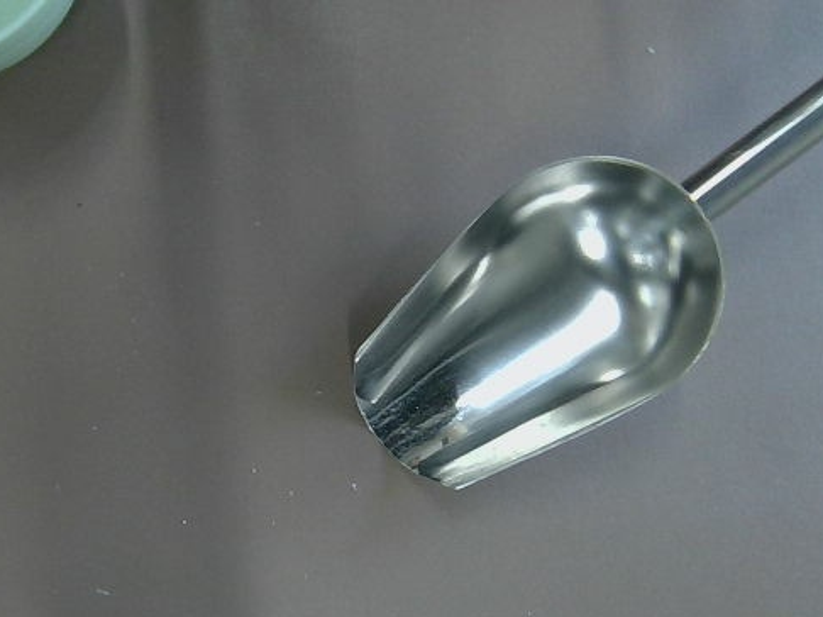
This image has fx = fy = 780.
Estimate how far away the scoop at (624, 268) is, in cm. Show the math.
True span ~ 9.3 cm
Edges: (547, 166), (693, 361)
Apparent span = sqrt((693 - 547)**2 + (361 - 166)**2) = 244 px
Distance from the camera = focal length * true span / apparent span = 780 * 9.3 / 244 = 29.7 cm
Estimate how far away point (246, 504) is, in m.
0.338
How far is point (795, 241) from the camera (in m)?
0.331
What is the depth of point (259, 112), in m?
0.337
